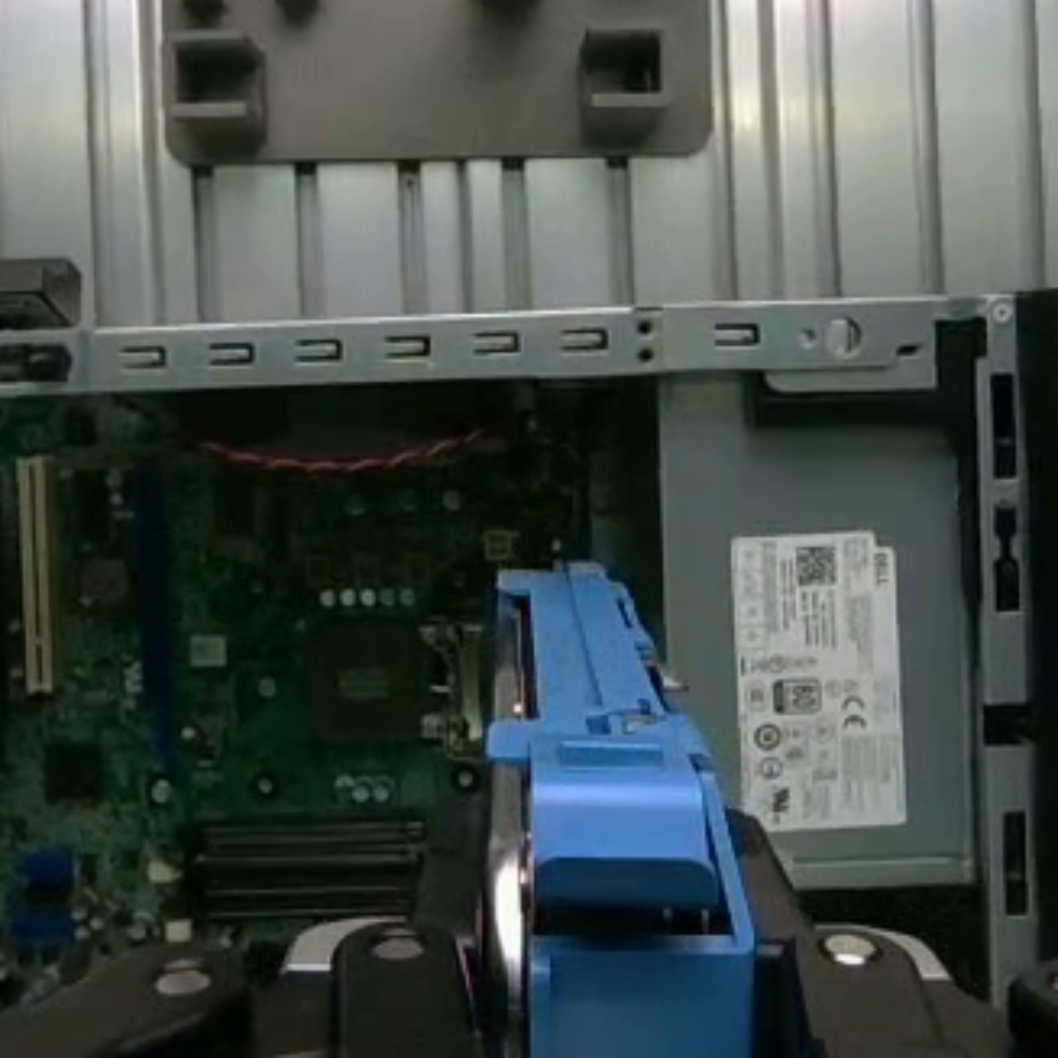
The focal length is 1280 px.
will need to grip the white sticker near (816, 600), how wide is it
42 millimetres
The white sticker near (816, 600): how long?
77 millimetres
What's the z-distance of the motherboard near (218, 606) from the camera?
476 millimetres
